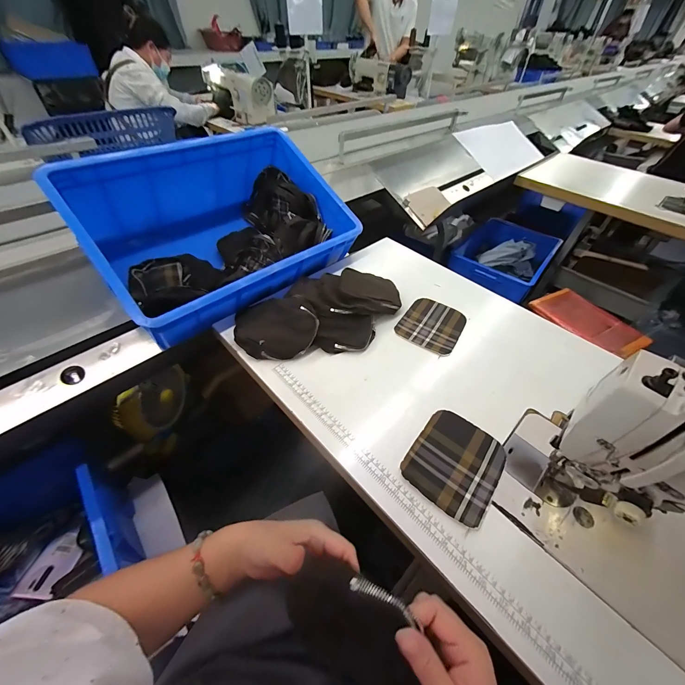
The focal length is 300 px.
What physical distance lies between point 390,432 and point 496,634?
236 millimetres

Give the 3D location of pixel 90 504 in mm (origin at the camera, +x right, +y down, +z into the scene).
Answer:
(-417, 268, 495)

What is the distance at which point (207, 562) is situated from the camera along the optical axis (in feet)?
1.035

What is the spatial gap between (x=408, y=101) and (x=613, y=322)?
2106 millimetres

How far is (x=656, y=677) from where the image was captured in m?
0.312

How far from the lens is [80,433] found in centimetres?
62.3

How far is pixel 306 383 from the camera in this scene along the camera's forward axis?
1.672 feet

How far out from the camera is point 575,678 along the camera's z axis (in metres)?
0.289

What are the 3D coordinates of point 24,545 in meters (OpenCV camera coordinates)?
(-0.577, 0.368, 0.543)

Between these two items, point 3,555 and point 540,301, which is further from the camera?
point 540,301

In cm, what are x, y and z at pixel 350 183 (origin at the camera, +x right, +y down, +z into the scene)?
(2.9, -60.1, 113.1)

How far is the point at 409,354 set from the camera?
21.78 inches

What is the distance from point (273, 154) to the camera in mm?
782

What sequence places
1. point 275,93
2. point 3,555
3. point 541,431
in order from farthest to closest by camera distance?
point 275,93 → point 3,555 → point 541,431

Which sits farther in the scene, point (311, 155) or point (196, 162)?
point (311, 155)

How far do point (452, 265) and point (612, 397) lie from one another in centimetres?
105.9

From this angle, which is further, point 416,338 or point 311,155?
point 311,155

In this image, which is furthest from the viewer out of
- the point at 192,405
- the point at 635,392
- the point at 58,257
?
the point at 192,405

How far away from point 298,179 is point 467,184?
34.44 inches

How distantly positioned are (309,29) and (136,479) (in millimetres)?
2048

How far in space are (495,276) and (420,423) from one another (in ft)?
3.272

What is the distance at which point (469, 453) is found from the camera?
1.430ft

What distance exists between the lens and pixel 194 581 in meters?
0.313
